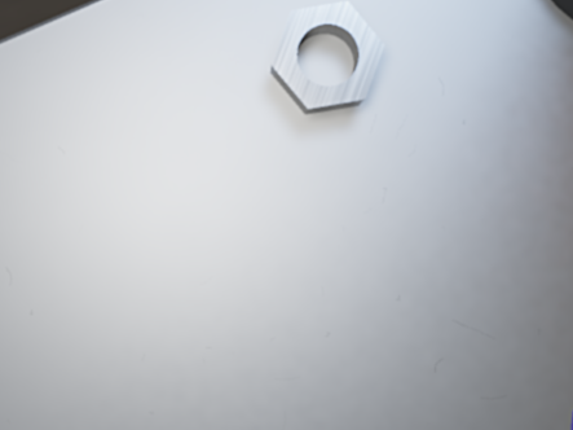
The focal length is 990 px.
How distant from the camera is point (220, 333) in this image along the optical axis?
1.301 ft

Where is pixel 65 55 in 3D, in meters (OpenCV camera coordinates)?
(-0.089, -0.064, 0.396)

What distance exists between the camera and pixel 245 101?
39.9 centimetres

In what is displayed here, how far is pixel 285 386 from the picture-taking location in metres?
0.397

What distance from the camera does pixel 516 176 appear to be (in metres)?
0.403

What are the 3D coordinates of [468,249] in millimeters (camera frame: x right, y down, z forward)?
(73, 14, 401)

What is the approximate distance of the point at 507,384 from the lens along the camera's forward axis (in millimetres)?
401

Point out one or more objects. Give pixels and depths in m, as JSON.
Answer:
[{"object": "nut", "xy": [345, 31], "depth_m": 0.384}]

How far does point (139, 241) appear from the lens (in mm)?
396

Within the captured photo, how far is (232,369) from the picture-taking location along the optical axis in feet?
1.300

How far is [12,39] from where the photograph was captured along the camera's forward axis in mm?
395
